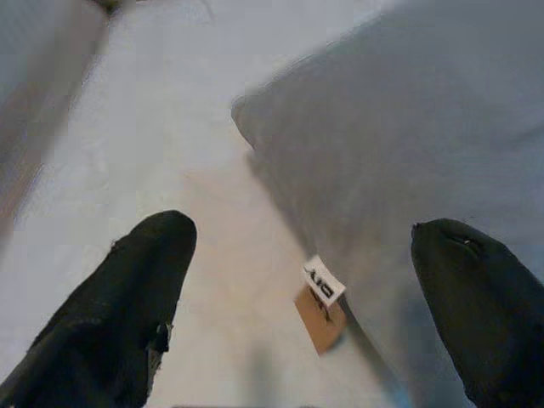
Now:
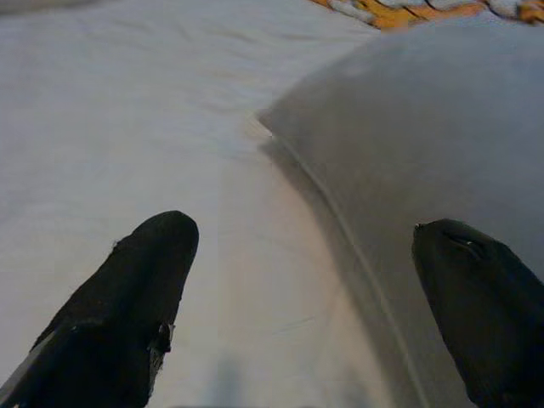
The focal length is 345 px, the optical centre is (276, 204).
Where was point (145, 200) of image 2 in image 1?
[247, 183]
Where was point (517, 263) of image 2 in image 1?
on the gripper
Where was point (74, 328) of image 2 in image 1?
on the gripper
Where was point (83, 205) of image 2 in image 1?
[191, 183]
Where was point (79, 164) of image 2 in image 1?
[190, 143]
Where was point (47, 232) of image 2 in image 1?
[158, 207]
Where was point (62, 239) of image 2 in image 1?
hidden
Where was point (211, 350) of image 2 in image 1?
[297, 353]
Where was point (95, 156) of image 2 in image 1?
[205, 136]
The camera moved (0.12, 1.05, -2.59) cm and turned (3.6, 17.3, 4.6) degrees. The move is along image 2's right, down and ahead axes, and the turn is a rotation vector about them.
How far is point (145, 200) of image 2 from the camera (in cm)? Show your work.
Match in image 1: (247, 183)
Lens distortion: small
Without the rotation = (247, 183) rotated by (-3.6, -17.3, -4.6) degrees = (135, 211)
Shift in y = 211 - 200 = 11 px
Pixels from centre = 211 - 204 = 7 px
Depth = (focal length · move down - pixels from centre · move ahead) / shift = (345 · 1.05 - 7 · (-2.59)) / 11 = (362.25 - (-18.13)) / 11 = 380.38 / 11 = 34.6 cm
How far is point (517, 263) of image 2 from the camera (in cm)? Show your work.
Match in image 1: it moves with the camera, so can't triangulate
Estimated depth ≈ 7.2 cm
